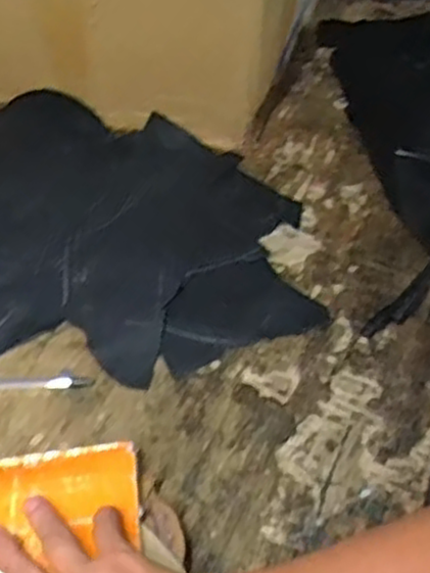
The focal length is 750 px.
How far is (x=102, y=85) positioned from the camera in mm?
690

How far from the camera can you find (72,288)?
1.989 feet

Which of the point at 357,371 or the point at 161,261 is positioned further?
the point at 161,261

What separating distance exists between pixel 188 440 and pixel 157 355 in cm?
7.5

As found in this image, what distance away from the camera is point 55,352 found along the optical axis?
0.578m

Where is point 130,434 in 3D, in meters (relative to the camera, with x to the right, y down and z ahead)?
(-0.059, 0.104, 0.532)

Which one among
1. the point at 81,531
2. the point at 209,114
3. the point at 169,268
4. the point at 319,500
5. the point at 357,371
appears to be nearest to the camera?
the point at 81,531

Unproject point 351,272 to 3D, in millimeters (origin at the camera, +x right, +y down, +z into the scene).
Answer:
(114, -12, 616)

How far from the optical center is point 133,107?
703 millimetres

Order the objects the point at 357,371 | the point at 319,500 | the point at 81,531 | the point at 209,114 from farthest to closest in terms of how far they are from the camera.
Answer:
1. the point at 209,114
2. the point at 357,371
3. the point at 319,500
4. the point at 81,531

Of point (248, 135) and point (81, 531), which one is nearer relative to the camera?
point (81, 531)

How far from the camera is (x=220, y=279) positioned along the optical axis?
61.3 centimetres

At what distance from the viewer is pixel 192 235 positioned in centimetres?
63.5

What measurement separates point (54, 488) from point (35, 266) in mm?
209

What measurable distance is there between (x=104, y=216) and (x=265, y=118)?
20.3 cm

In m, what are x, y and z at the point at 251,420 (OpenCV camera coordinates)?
(0.027, 0.095, 0.535)

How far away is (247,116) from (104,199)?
0.150 meters

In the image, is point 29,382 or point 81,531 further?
point 29,382

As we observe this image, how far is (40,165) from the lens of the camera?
0.684 metres

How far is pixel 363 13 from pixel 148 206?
1.247ft

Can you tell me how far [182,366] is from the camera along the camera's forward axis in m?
0.573

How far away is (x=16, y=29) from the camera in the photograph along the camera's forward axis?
0.661 meters

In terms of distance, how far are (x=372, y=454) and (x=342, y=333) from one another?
102mm
